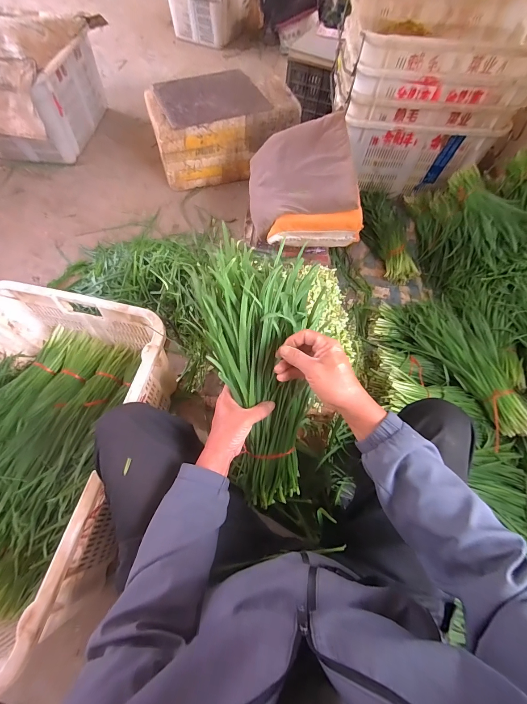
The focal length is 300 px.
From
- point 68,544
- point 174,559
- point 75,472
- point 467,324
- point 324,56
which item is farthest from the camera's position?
point 324,56

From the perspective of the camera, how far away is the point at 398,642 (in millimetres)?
240

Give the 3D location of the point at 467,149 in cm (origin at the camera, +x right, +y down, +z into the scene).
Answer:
(80.6, -79.7, 116.4)

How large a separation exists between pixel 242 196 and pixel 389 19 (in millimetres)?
860

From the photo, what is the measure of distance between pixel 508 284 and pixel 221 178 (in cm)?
129.6

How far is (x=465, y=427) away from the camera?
519 mm

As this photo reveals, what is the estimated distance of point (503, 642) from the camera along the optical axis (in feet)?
0.85

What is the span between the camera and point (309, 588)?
35.4cm

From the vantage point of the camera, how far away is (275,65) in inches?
83.24

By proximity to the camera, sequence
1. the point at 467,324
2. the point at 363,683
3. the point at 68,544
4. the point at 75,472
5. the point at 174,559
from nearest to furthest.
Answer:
the point at 363,683
the point at 174,559
the point at 68,544
the point at 75,472
the point at 467,324

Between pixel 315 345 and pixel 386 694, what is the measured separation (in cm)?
32.8

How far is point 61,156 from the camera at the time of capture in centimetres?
150.1

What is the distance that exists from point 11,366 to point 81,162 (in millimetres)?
1372

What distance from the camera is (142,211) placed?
138.6 centimetres

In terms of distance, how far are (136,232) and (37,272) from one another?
0.44m

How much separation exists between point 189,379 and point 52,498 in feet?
1.63

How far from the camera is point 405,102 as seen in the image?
105.4cm

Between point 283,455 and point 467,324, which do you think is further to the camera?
point 467,324

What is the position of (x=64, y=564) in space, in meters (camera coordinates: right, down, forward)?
(-0.326, 0.348, 0.485)

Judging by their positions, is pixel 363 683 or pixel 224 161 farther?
pixel 224 161

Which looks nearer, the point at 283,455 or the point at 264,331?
the point at 264,331

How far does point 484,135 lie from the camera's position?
1111 millimetres

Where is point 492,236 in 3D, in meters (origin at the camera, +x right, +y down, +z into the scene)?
(0.793, -0.399, 1.021)
